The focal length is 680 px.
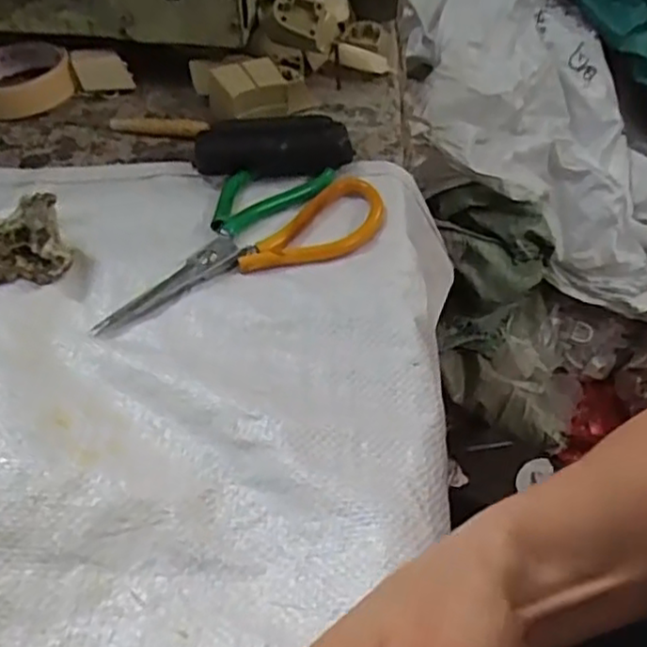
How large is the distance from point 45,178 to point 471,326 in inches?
24.79

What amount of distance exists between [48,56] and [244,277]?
1.046 ft

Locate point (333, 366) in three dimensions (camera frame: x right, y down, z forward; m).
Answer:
(0.006, 0.022, 0.360)

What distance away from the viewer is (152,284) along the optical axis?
0.405m

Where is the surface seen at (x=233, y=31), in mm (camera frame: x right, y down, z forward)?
(-68, -225, 534)

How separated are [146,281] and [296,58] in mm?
259

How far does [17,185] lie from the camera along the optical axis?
0.482 m

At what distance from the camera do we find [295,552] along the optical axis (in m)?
0.286

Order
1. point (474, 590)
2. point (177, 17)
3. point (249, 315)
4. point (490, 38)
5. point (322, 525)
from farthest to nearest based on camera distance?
point (490, 38) → point (177, 17) → point (249, 315) → point (322, 525) → point (474, 590)

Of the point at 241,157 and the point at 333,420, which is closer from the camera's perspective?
the point at 333,420

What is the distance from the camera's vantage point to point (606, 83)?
3.676 ft

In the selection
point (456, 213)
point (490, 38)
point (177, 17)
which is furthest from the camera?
point (490, 38)

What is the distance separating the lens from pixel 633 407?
3.518 feet

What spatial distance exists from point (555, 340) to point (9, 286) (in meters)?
0.870

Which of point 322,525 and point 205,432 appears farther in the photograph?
point 205,432

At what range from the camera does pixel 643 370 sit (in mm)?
1071

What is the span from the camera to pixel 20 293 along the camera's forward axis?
1.299 feet

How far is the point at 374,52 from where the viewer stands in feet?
1.986

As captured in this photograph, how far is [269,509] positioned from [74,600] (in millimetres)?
82

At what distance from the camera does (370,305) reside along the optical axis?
0.389 m

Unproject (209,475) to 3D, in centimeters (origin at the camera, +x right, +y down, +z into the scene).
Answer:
(-5.1, 6.9, 31.7)

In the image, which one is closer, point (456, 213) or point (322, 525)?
point (322, 525)

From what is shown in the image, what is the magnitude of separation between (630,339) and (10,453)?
996 millimetres
